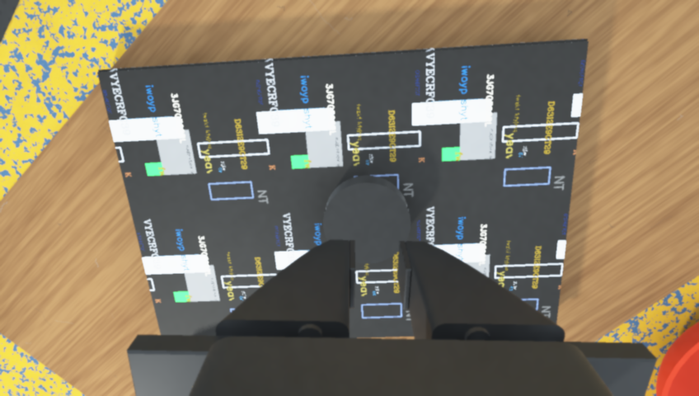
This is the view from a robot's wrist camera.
### What's the distance to the book at column 330, row 121 from the camera position?
19.7 centimetres

### I need to know: is point column 0, row 58 nearer the camera than point column 95, row 346 is?
yes

### what is distance between point column 0, row 58 and the cap at column 368, row 217
18.9 centimetres

### Estimate the distance from the camera to the cap at column 368, row 217.
19.9 centimetres

### Would point column 281, row 159 be farther from the viewpoint than point column 107, row 332?
no

### Is point column 99, row 209 in excess of 34 centimetres from the lens?
no

### Depth estimate for point column 684, row 244, please.
22.3 centimetres

### depth of point column 302, row 41
19.7 centimetres

